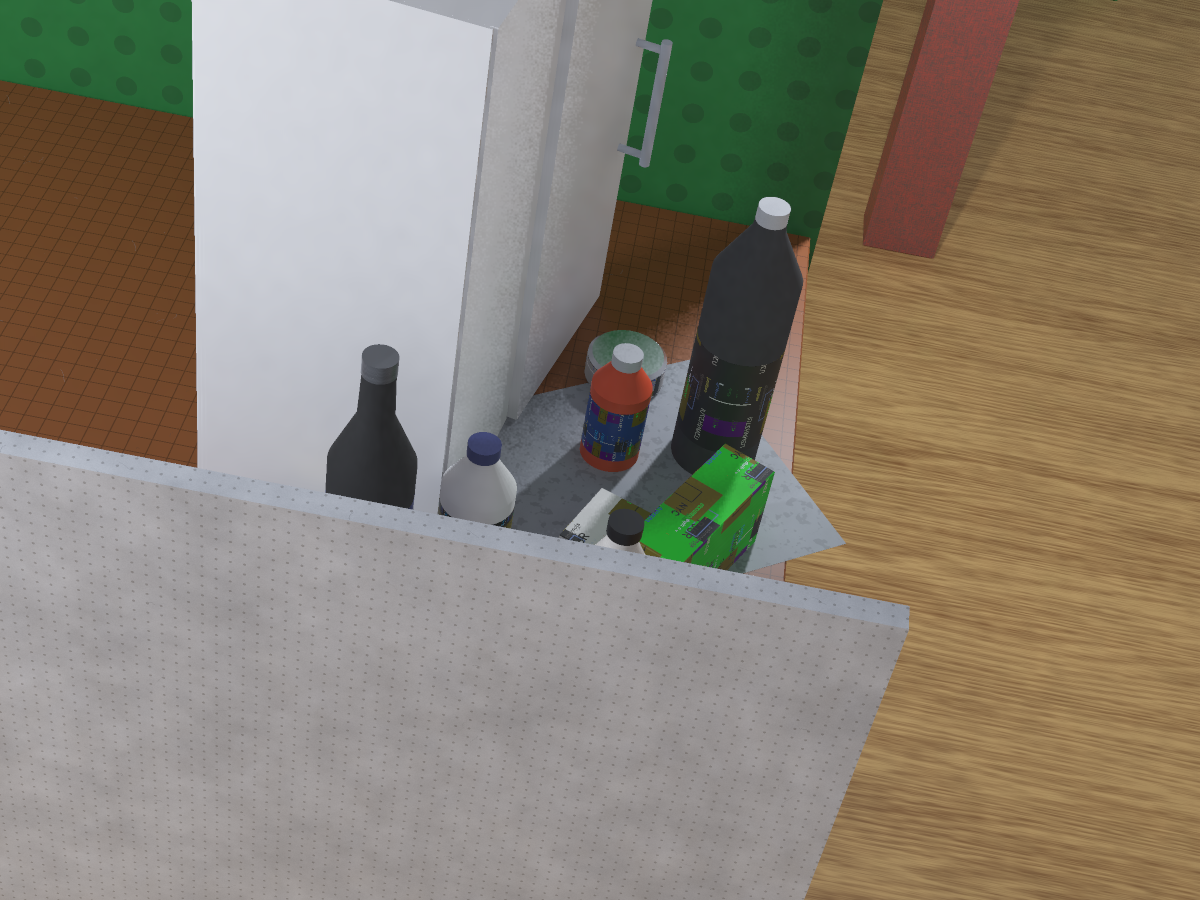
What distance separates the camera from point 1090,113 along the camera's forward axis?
12.167 ft

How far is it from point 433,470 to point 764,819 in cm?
51.5

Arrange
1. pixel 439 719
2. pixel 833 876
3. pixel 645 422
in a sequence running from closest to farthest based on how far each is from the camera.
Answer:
pixel 439 719
pixel 645 422
pixel 833 876

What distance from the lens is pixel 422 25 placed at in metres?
1.348

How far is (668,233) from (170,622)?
41.91 inches

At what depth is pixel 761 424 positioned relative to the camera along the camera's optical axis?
181.0 centimetres

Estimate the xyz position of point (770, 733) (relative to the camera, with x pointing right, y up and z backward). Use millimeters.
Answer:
(114, -190, -1210)

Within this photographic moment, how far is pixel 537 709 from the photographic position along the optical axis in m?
1.225

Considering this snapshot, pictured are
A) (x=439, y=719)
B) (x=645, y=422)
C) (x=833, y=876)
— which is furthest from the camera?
(x=833, y=876)

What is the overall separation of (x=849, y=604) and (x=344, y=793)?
0.416 meters

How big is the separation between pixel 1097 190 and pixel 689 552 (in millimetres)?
2155

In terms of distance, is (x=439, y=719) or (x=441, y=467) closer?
(x=439, y=719)

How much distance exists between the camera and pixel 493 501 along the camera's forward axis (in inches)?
62.77

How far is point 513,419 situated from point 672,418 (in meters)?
0.169

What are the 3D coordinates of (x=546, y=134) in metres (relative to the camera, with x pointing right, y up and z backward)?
(-0.048, 0.283, -1.625)

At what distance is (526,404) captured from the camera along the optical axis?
6.160 ft

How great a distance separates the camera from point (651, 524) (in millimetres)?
1642

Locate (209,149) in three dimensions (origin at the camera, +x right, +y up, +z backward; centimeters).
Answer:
(-31.9, 24.6, -148.0)

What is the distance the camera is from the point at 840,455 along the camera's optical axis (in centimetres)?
282.8

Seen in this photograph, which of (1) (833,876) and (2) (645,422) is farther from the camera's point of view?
(1) (833,876)

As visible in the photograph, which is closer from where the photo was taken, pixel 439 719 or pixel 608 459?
pixel 439 719

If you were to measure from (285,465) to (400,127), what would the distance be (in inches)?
16.19

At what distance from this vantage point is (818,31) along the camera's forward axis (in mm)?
2010
